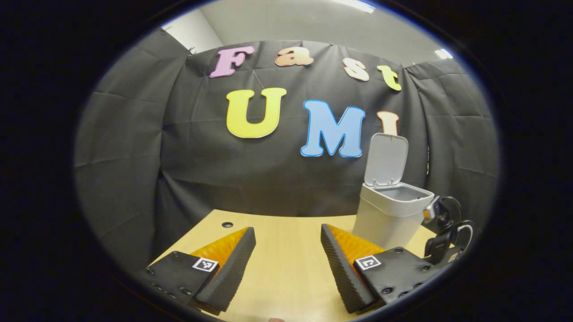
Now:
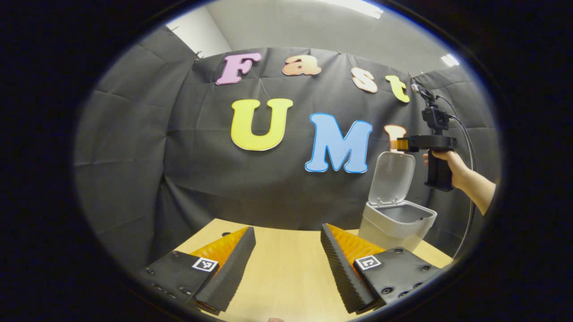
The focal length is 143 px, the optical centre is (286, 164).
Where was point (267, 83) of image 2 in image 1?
[261, 74]
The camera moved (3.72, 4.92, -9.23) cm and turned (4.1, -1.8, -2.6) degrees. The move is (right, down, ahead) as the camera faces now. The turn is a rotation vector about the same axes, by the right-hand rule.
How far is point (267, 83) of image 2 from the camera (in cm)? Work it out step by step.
Same point in image 1: (261, 74)
Lens distortion: too large to triangulate
Depth ≈ 58.6 cm
